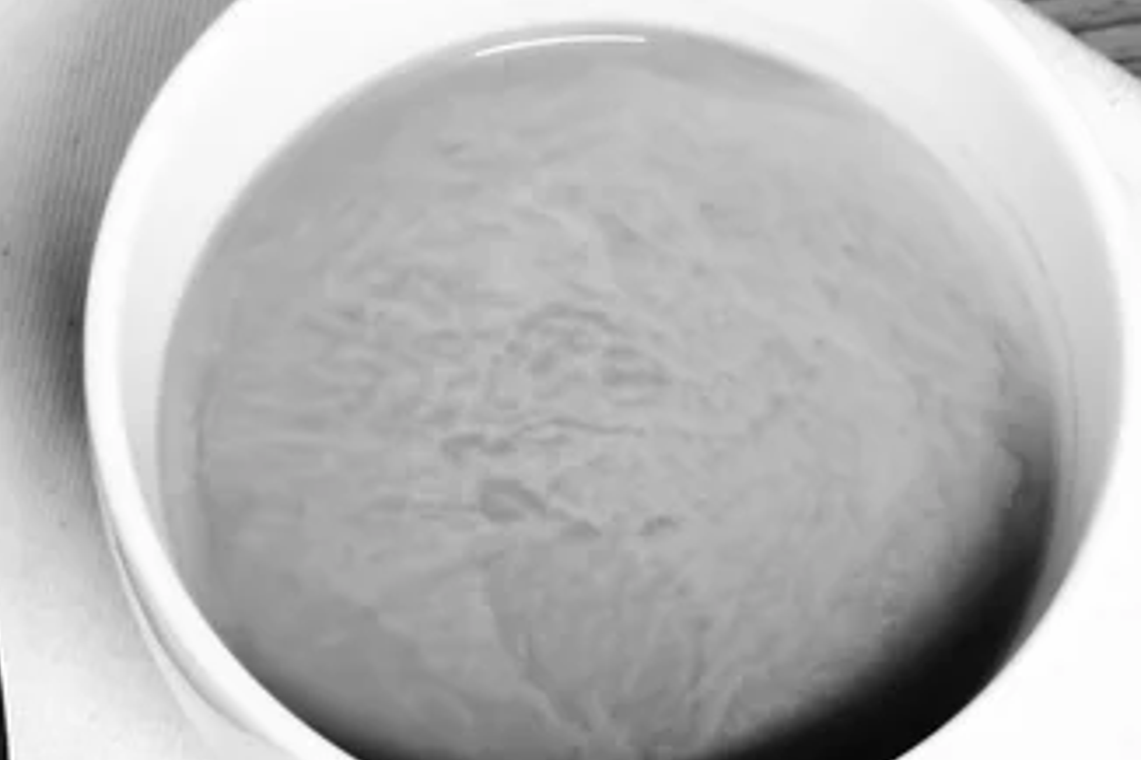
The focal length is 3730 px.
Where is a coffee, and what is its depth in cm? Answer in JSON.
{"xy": [610, 432], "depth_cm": 32.3}
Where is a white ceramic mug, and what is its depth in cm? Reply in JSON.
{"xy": [390, 19], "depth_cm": 32.5}
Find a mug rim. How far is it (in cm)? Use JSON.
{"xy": [113, 316], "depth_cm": 30.9}
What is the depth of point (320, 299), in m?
0.33
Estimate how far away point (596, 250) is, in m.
0.33
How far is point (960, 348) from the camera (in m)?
0.32
